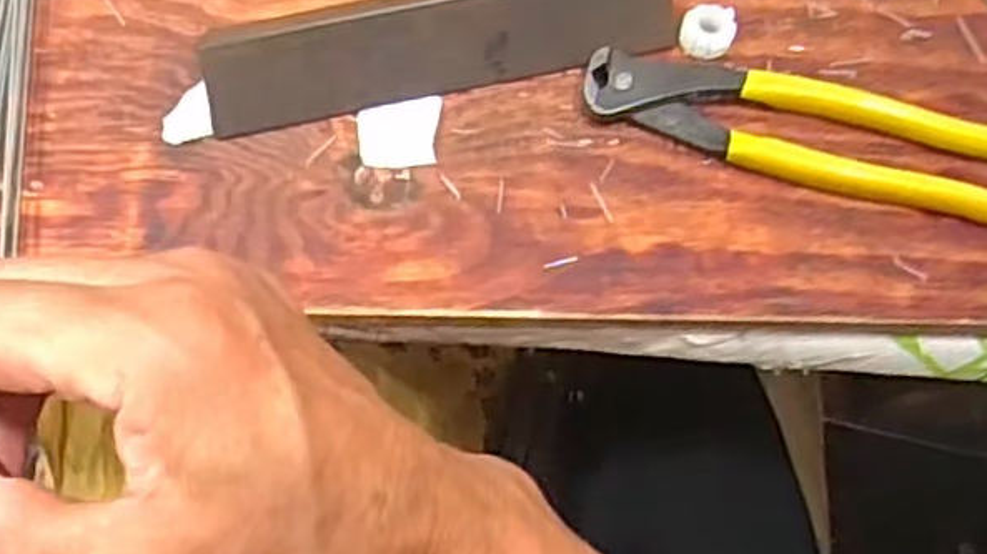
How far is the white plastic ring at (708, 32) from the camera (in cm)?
43.2
